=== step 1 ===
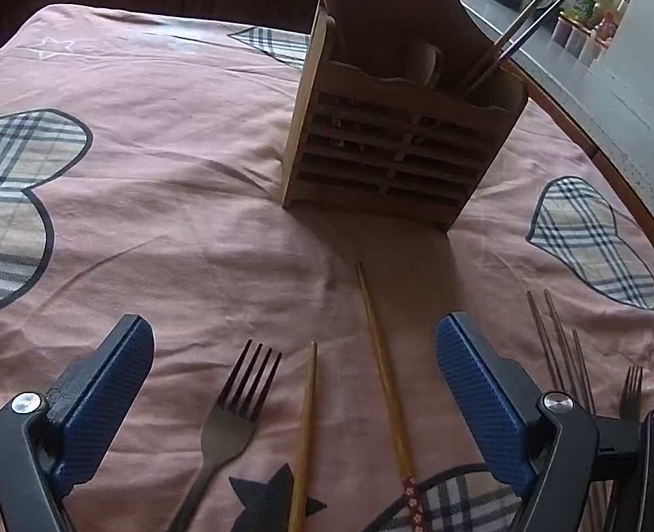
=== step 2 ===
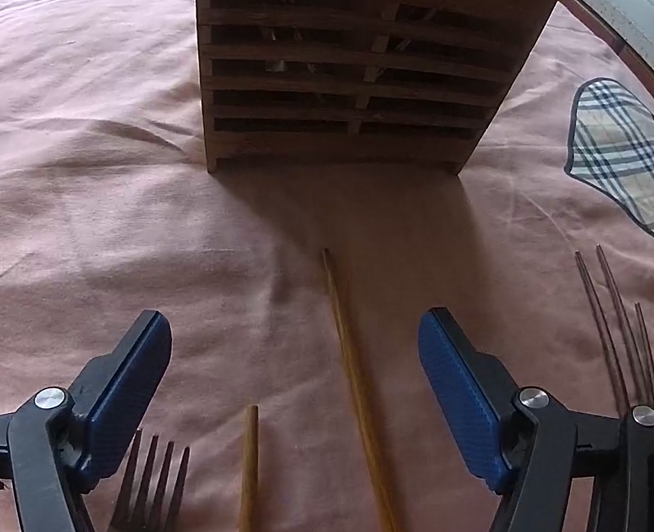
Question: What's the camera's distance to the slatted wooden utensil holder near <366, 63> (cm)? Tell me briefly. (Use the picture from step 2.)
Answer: The slatted wooden utensil holder near <366, 63> sits about 15.4 cm away.

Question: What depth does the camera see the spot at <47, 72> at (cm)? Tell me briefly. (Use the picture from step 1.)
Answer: The camera is 32.1 cm from the spot at <47, 72>.

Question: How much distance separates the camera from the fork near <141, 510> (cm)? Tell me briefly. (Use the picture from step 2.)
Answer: 11.8 cm or so.

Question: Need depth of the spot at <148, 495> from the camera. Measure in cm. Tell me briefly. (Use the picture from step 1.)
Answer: Close to 15.7 cm.

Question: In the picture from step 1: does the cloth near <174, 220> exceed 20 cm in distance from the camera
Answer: Yep.

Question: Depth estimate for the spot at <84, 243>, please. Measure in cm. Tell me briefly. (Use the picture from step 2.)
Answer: Somewhere near 15.9 cm.

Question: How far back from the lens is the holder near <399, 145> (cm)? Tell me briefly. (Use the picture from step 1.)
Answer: Maybe 27.0 cm.

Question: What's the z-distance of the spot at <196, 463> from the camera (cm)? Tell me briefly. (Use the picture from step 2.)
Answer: It's roughly 13.2 cm from the lens.

